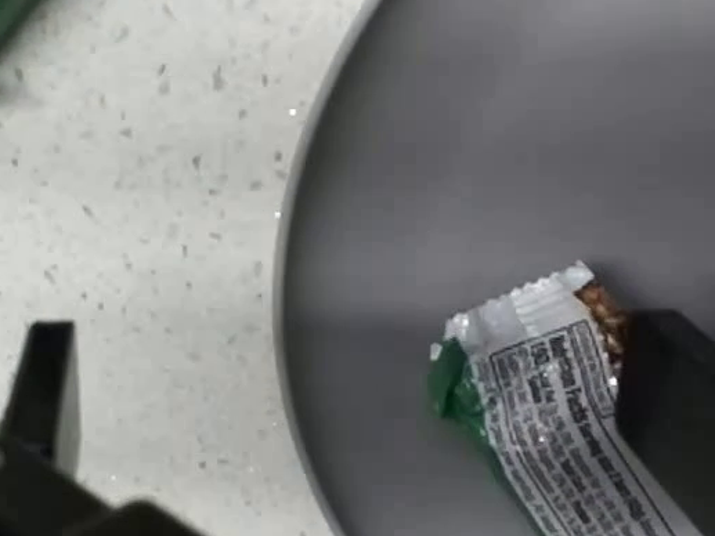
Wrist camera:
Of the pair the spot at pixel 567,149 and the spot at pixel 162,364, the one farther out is the spot at pixel 162,364.
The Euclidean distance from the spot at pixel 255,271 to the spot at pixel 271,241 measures 9mm.
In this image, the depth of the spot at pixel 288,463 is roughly 264mm.
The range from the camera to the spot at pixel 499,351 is 234mm.
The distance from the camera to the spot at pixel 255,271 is 242mm.
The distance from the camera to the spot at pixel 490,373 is 233mm.
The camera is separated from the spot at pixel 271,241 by 239mm.
